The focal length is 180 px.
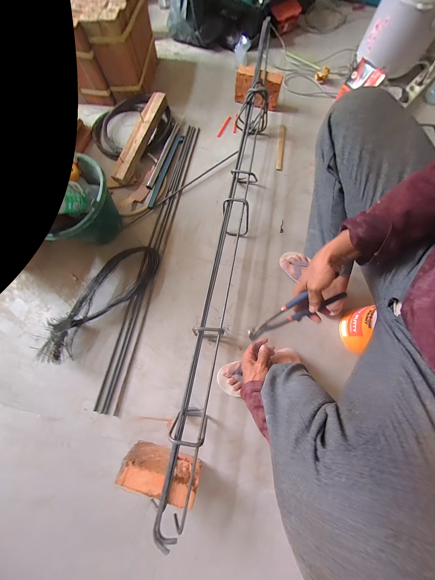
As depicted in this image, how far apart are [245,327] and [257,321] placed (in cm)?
4.5

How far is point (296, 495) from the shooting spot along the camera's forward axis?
14.8 cm

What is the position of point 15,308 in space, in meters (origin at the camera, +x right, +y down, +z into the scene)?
(-0.708, 0.063, 0.640)

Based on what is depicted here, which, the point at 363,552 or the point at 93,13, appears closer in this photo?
the point at 363,552

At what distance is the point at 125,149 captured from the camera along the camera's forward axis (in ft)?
2.298

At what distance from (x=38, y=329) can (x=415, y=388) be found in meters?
0.927

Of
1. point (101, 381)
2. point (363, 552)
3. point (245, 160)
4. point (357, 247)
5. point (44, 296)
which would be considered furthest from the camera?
point (245, 160)

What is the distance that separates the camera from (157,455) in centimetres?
49.0

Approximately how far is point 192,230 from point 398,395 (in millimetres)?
665

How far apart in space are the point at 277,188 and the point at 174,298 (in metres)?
0.586

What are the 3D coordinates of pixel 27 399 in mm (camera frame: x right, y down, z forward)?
(-591, 342, 569)

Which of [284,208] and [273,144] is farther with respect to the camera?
[273,144]

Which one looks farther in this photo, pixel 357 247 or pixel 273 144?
pixel 273 144

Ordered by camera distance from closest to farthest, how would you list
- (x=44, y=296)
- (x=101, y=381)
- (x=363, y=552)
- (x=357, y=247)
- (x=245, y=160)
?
(x=363, y=552)
(x=357, y=247)
(x=101, y=381)
(x=44, y=296)
(x=245, y=160)

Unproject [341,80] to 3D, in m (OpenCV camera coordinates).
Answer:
(0.580, -0.981, 0.858)

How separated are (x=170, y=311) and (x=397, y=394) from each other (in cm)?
55.5

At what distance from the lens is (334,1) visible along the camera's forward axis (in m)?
0.913

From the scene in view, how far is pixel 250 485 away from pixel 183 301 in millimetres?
563

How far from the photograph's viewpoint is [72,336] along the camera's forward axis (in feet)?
1.989

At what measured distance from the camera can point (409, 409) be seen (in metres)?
0.181

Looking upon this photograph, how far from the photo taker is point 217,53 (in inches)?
34.03

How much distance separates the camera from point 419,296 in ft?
0.796

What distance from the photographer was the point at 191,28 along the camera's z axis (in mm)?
824
